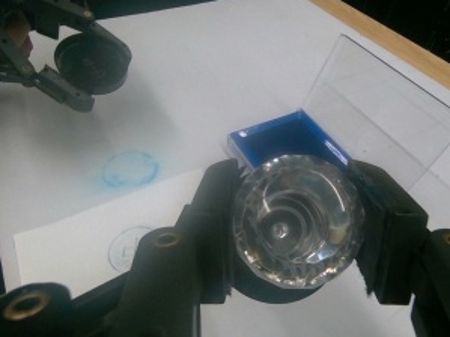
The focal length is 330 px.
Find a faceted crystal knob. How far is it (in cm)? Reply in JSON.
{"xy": [298, 214], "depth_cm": 8.6}
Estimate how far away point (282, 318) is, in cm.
21.9
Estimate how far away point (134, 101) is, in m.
0.356
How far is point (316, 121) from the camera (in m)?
0.352
